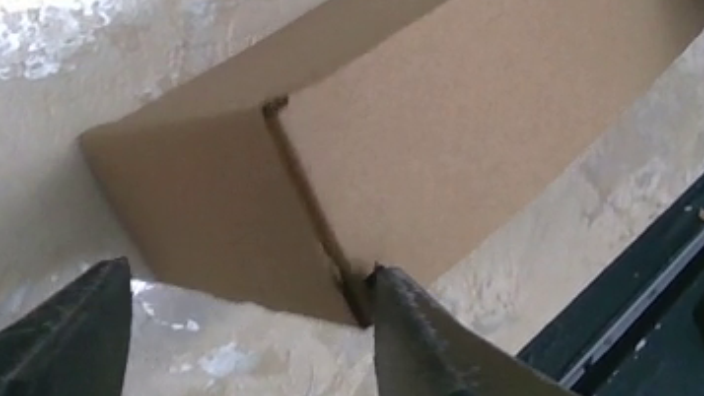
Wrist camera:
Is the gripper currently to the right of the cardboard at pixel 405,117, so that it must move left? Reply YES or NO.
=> NO
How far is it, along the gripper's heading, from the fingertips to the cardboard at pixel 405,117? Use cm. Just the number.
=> 2.9
